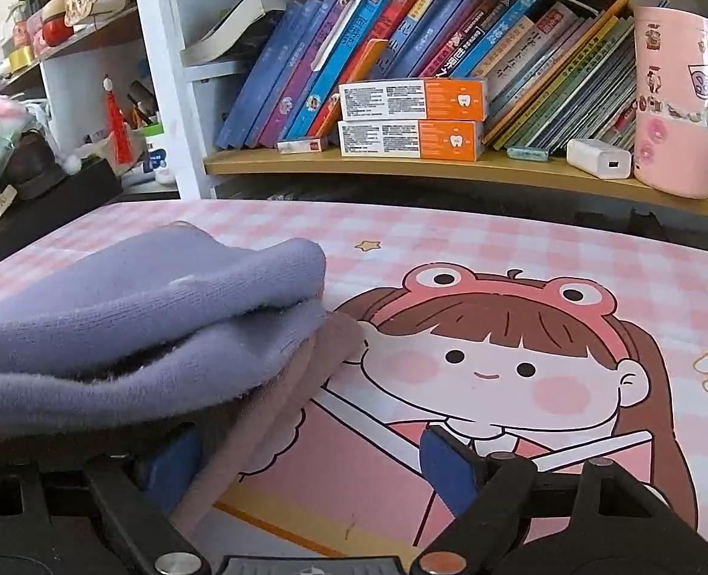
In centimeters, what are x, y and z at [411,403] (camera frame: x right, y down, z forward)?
(2.6, 5.1, 19.5)

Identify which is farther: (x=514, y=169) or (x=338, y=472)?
(x=514, y=169)

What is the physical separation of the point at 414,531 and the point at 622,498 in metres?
0.083

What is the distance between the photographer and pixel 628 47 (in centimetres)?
33.2

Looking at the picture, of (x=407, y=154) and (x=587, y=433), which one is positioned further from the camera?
(x=407, y=154)

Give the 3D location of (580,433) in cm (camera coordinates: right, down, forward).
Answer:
(9.8, 5.9, 16.7)

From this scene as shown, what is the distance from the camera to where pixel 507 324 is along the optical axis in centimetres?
24.2

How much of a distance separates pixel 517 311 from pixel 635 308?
0.266ft

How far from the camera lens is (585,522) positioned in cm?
6.1

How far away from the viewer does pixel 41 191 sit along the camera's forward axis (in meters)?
0.550

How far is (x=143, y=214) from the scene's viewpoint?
522 millimetres

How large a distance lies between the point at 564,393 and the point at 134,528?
0.187 metres

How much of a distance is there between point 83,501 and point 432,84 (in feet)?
1.385

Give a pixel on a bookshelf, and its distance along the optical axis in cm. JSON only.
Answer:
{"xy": [446, 166], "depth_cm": 41.8}

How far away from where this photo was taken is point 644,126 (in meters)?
0.317

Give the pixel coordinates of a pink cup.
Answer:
(675, 110)

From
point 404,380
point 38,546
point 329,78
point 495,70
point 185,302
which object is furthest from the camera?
point 329,78

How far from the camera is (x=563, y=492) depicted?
7.8 centimetres

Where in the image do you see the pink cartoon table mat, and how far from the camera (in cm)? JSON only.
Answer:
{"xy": [507, 348], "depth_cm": 22.4}

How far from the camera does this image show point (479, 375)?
20.7cm
